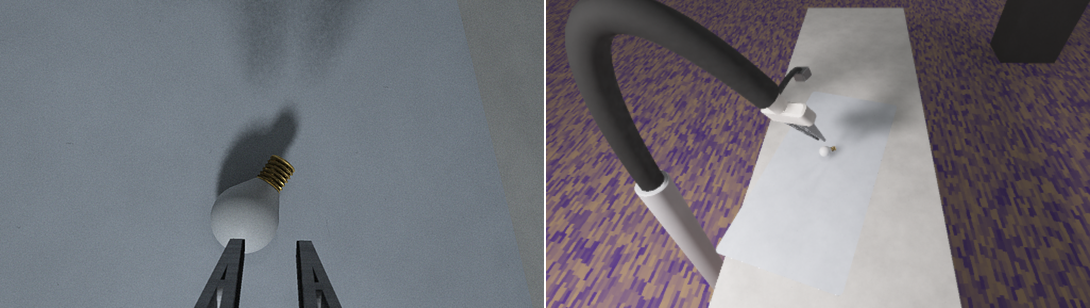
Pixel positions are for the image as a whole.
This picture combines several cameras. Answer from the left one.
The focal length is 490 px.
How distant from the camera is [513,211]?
0.29m

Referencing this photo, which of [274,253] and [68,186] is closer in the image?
[68,186]

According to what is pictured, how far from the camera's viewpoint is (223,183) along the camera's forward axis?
9.43 inches

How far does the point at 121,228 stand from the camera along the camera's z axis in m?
0.22

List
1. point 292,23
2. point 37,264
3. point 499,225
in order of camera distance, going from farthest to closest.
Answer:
point 499,225
point 292,23
point 37,264

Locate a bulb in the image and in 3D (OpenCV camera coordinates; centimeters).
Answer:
[251,207], at (-0.9, 2.3, 21.1)

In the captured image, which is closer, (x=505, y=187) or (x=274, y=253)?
(x=274, y=253)

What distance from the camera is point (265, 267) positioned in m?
0.24

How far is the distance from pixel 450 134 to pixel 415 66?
44 mm

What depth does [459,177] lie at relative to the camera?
27.9 cm

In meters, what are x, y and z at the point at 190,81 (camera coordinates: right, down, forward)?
(-0.040, -0.036, 0.240)

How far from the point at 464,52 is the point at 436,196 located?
0.291 ft

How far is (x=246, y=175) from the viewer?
0.798ft

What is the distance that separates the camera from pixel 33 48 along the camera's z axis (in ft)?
0.73

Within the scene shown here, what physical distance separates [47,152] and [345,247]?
0.15 meters

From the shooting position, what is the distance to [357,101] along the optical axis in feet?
0.87

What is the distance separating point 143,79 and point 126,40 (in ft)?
0.07

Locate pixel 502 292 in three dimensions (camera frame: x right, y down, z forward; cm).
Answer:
(13.2, 7.9, 27.9)
